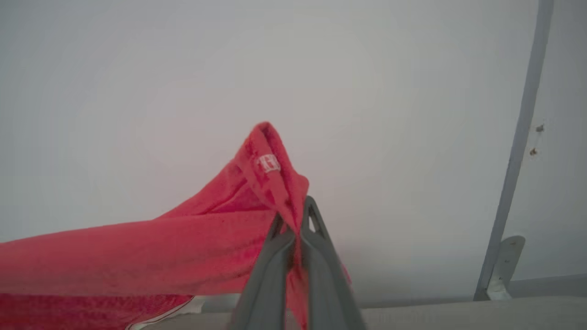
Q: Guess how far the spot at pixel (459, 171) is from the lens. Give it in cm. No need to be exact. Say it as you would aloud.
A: thirty-four centimetres
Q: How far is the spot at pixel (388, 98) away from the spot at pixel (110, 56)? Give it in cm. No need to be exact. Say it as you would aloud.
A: forty-two centimetres
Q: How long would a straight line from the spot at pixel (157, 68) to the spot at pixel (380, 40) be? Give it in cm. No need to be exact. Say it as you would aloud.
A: thirty-two centimetres
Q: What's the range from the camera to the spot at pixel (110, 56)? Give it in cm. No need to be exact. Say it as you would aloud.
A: thirty-three centimetres
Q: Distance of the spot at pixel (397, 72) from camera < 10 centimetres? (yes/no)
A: no
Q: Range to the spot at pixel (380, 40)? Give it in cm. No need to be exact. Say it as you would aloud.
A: thirty centimetres
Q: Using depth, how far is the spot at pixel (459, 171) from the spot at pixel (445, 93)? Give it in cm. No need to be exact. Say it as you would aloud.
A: twelve centimetres
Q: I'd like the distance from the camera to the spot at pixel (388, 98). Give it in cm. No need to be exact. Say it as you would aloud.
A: thirty-two centimetres
